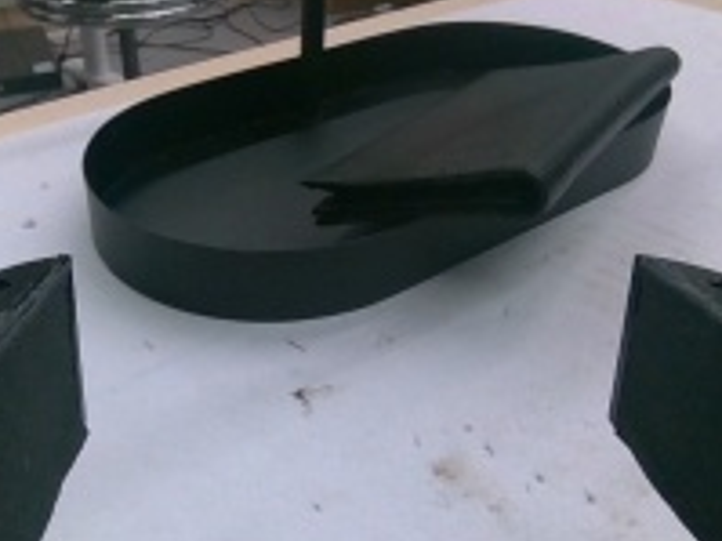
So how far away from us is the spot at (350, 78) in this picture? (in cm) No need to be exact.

44 cm.

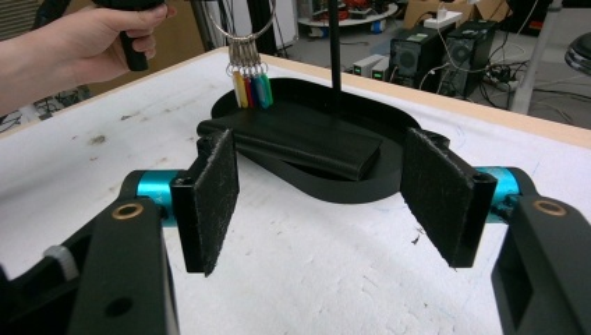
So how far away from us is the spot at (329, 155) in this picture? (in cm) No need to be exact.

28 cm.

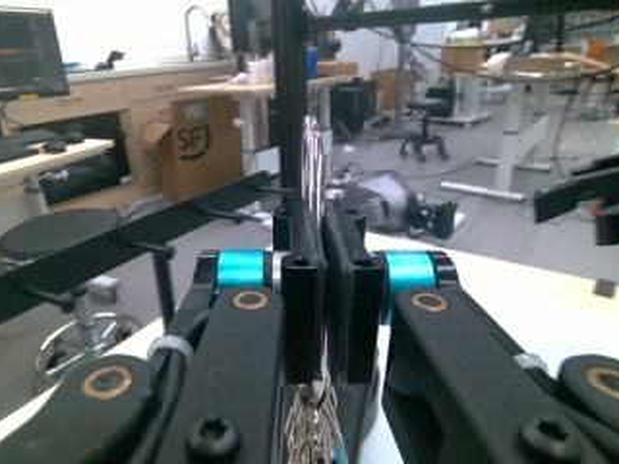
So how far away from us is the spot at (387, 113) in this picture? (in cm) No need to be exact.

469 cm.

